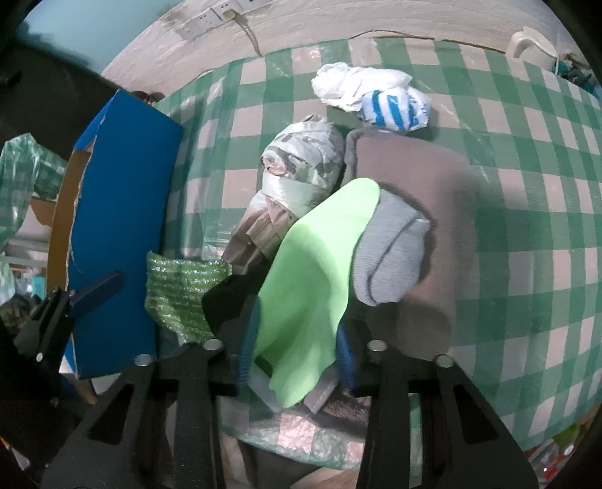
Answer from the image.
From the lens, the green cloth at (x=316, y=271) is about 116 mm away.
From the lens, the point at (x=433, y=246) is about 122 mm away.
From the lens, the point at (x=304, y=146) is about 136 mm away.
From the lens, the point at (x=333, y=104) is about 162 mm away.
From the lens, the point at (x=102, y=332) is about 159 mm away.
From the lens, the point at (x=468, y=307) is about 133 mm away.
